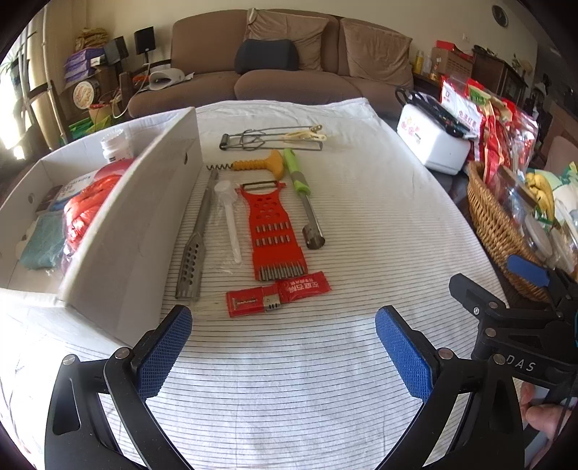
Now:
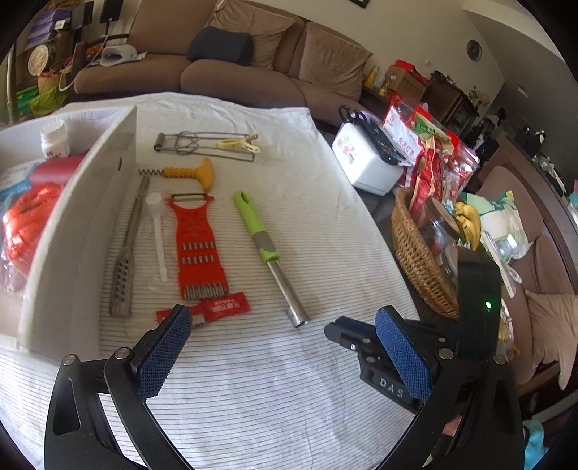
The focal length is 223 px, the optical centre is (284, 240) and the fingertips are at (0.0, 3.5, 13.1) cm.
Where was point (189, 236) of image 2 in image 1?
[263, 219]
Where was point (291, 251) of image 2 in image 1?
[371, 230]
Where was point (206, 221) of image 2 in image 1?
[279, 205]
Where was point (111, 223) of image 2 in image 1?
[180, 212]
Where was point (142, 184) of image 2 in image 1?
[210, 177]
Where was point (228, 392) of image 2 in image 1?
[299, 381]
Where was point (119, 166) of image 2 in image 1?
[184, 160]
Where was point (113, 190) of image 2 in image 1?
[181, 182]
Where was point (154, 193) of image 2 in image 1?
[223, 181]
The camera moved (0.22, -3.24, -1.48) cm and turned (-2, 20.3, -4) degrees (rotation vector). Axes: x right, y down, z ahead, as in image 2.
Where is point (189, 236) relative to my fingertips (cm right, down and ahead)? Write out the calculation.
In image 1: (263, 219)
Lens distortion: small
Without the rotation = (263, 219) rotated by (2, -20.3, 4) degrees = (179, 204)
Parallax in y = 204 − 236 = -32 px
Pixels from centre = 204 − 240 = -36 px
Depth = (focal length × move down − pixels from centre × move ahead) / parallax = (223 × (-3.24) − (-36) × (-1.48)) / (-32) = (-722.52 − 53.28) / (-32) = -775.8 / (-32) = 24.2 cm
Right of the camera ≈ -10.9 cm
Down from the camera ≈ -0.4 cm
From the fingertips = (right, down, depth) − fingertips = (-10.9, -0.4, 24.2) − (0.0, 3.5, 13.1) = (-10.9, -3.9, 11.1) cm
Between the fingers? no
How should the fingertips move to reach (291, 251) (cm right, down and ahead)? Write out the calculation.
In image 1: (371, 230)
Lens distortion: small
Without the rotation = (371, 230) rotated by (2, -20.3, 4) degrees = (289, 226)
Parallax in y = 226 − 251 = -25 px
Pixels from centre = 226 − 240 = -14 px
Depth = (focal length × move down − pixels from centre × move ahead) / parallax = (223 × (-3.24) − (-14) × (-1.48)) / (-25) = (-722.52 − 20.72) / (-25) = -743.24 / (-25) = 29.7 cm
Right of the camera = (x − centre x) × depth / focal length = (291 − 284) × 29.7 / 223 = 0.9 cm
Down from the camera = (y − centre y) × depth / focal length = (251 − 240) × 29.7 / 223 = 1.5 cm
From the fingertips = (right, down, depth) − fingertips = (0.9, 1.5, 29.7) − (0.0, 3.5, 13.1) = (0.9, -2.0, 16.6) cm
Between the fingers? no
